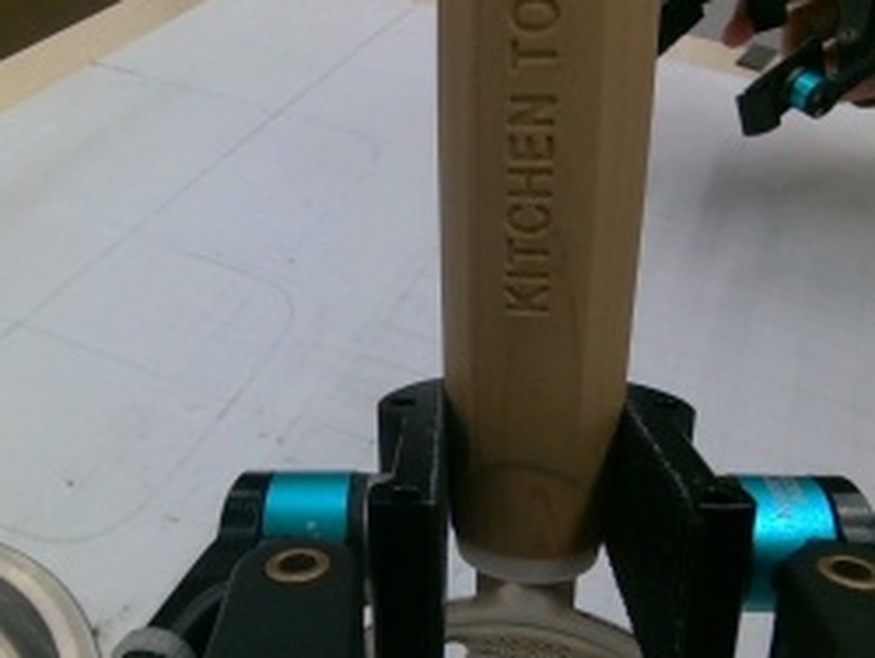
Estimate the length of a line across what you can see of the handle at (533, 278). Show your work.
Physical size ≈ 2.2 cm
Edges: (442, 278), (635, 278)
Size in the image = 635 - 442 = 193 px
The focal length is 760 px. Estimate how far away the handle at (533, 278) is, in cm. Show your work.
Depth = focal length × physical size / size in the image = 760 × 2.2 / 193 = 8.7 cm
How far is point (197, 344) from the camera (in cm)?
30.3
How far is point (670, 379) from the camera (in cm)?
31.1
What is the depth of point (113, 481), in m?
0.26
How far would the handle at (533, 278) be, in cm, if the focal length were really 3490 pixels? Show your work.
Depth = focal length × physical size / size in the image = 3490 × 2.2 / 193 = 39.8 cm
